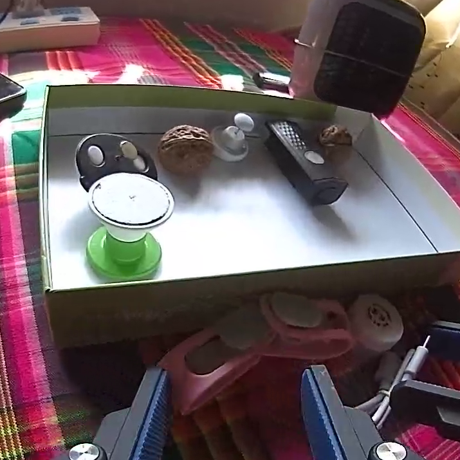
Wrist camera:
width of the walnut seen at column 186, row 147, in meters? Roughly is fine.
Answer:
0.03
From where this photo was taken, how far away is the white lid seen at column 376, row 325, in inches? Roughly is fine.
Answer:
7
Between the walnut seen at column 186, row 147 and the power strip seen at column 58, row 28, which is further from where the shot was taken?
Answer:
power strip
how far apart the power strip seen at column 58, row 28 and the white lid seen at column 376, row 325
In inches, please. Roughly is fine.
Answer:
14
